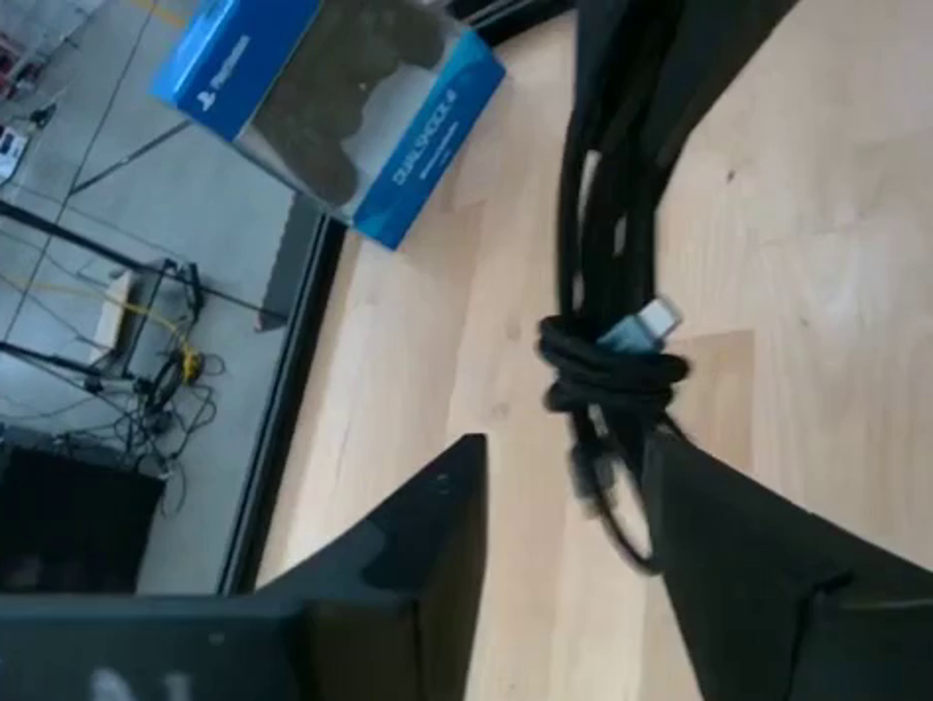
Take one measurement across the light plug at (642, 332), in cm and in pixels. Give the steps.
Real span: about 1.6 cm
Edges: (614, 350), (677, 313)
Span in the image = sqrt((677 - 614)^2 + (350 - 313)^2) = 73 px
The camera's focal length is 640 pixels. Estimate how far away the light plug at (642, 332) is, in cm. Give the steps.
Distance = focal length * real span / span in the image = 640 * 1.6 / 73 = 14.0 cm
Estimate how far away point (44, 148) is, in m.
5.240
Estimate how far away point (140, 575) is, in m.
2.271
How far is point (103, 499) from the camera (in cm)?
224.5
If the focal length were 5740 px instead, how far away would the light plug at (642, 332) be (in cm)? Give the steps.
Distance = focal length * real span / span in the image = 5740 * 1.6 / 73 = 125.8 cm
